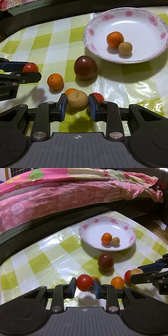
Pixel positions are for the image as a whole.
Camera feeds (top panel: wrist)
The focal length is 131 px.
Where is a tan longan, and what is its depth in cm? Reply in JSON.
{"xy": [77, 100], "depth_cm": 13.7}
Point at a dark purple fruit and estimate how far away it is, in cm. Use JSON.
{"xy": [85, 67], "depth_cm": 22.3}
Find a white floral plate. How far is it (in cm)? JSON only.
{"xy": [155, 29], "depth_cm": 25.0}
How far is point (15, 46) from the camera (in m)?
0.38
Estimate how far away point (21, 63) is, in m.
0.21
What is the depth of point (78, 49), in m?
0.30
